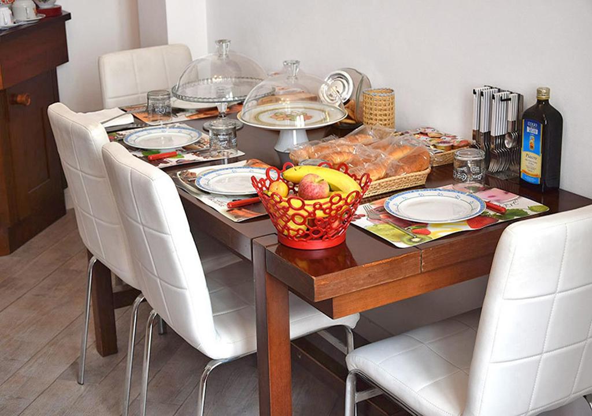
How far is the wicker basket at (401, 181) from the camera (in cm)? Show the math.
Edge pixels: (367, 190), (428, 176)
Real span ≈ 14.5 cm
Span in pixels = sqrt((428 - 367)^2 + (190 - 176)^2) = 63 px
Focal length ≈ 770 px
Distance from the camera = focal length * real span / span in pixels = 770 * 14.5 / 63 = 177.2 cm
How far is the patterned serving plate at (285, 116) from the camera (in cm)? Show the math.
Edge pixels: (237, 117), (346, 114)
Real span ≈ 29.9 cm
Span in pixels = sqrt((346 - 237)^2 + (117 - 114)^2) = 109 px
Distance from the camera = focal length * real span / span in pixels = 770 * 29.9 / 109 = 211.2 cm
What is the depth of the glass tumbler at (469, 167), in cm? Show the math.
Edge pixels: (469, 147), (469, 182)
Real span ≈ 8.3 cm
Span in pixels = 182 - 147 = 35 px
Distance from the camera = focal length * real span / span in pixels = 770 * 8.3 / 35 = 182.6 cm
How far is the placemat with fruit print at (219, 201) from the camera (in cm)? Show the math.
Edge pixels: (174, 180), (268, 166)
Real span ≈ 22.1 cm
Span in pixels = sqrt((268 - 174)^2 + (180 - 166)^2) = 95 px
Distance from the camera = focal length * real span / span in pixels = 770 * 22.1 / 95 = 179.1 cm
